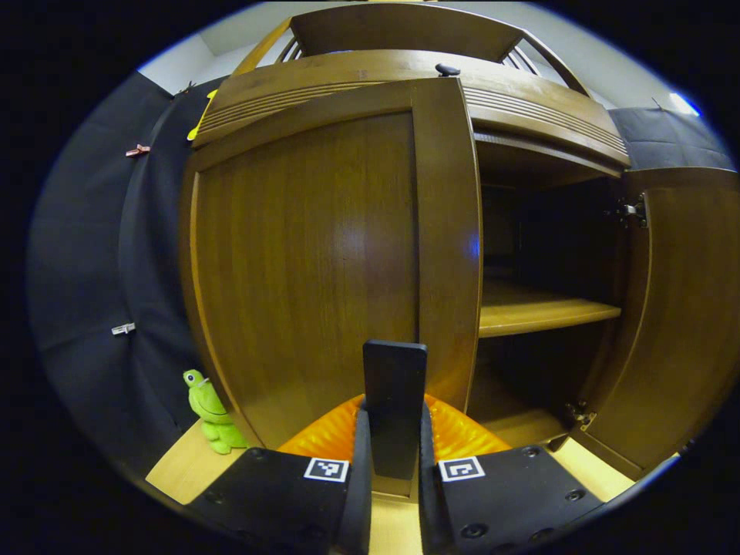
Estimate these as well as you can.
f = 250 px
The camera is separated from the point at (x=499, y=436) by 308 millimeters.
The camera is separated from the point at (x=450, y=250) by 126 millimeters.
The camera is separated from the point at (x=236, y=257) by 182 millimeters.
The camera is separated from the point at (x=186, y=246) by 197 millimeters.
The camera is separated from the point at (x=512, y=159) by 240 millimeters.
